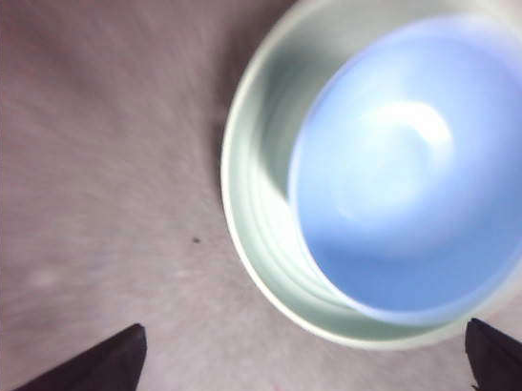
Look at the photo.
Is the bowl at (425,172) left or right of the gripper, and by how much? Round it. Right by 7 cm.
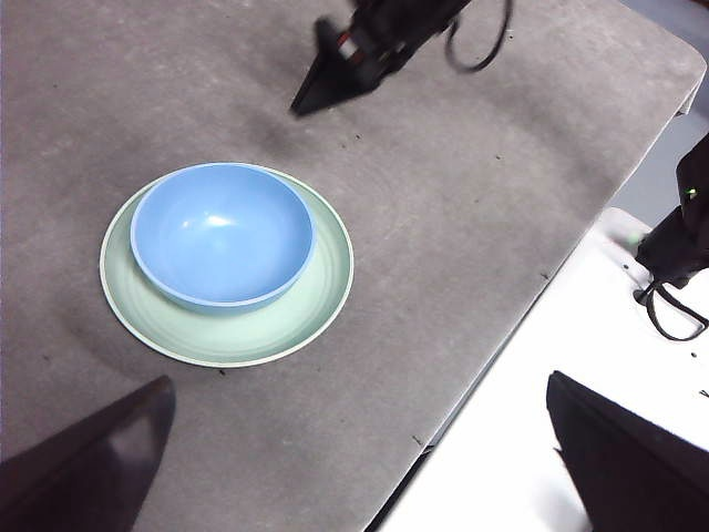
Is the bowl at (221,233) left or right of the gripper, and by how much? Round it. Left by 12 cm.
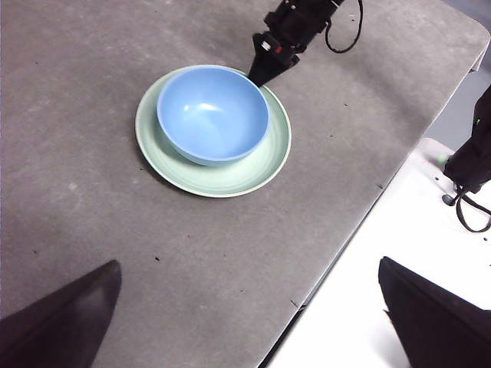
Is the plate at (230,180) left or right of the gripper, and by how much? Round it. Left by 3 cm.
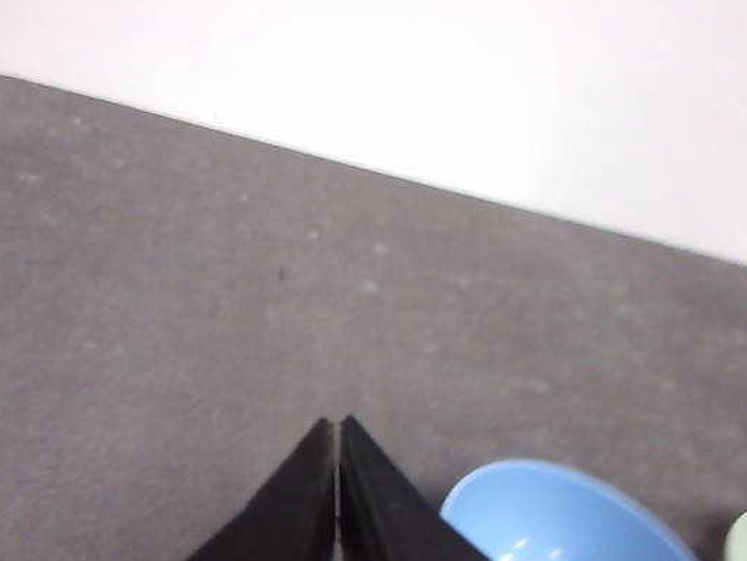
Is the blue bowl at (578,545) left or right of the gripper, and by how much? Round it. Right by 12 cm.
